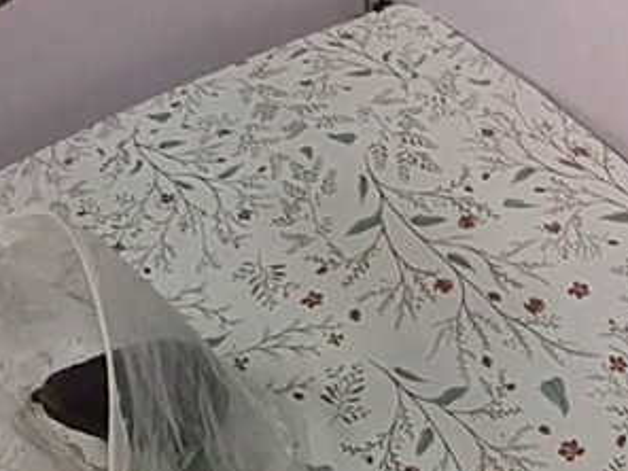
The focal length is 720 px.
Give the 3D distance separating the spot at pixel (599,323) and the spot at pixel (501,321).
around 7.6 cm
How far is the spot at pixel (7,281) from the spot at pixel (393,105)?
around 52.4 cm
Depth of the spot at pixel (501,321) from the viewer?
around 53.3 cm
Depth to the spot at pixel (7,281), please.
around 29.7 cm
Please tell me whether the spot at pixel (329,259) or the spot at pixel (599,323) is farther from the camera.
the spot at pixel (329,259)
Could you check which is nearer to the camera, the spot at pixel (393,105) or the spot at pixel (387,289)?
the spot at pixel (387,289)
Along the viewing direction, how far away is the spot at pixel (374,26)?
around 87.7 cm
Work out how far the spot at pixel (374,26) is from the spot at pixel (329,259).
around 39.4 cm
